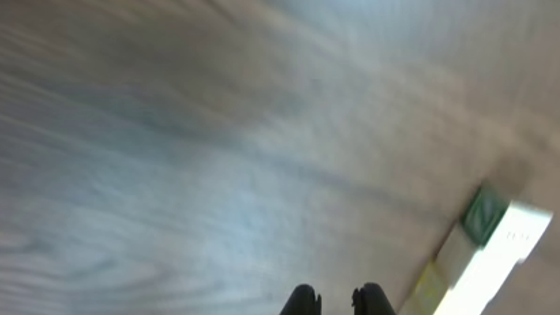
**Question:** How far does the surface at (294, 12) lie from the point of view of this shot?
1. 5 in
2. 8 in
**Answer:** 2. 8 in

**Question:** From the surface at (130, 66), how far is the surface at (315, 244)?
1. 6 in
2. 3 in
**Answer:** 1. 6 in

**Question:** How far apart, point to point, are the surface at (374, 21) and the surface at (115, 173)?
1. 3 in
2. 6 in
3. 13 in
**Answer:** 2. 6 in

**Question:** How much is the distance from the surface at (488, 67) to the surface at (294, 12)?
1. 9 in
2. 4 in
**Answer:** 2. 4 in

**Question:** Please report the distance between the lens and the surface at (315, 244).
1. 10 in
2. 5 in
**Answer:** 1. 10 in

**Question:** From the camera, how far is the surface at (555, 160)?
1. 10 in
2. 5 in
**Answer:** 1. 10 in

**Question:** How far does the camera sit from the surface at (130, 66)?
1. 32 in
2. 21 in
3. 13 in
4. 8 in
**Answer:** 4. 8 in

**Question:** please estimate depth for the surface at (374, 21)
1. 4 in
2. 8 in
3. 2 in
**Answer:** 2. 8 in

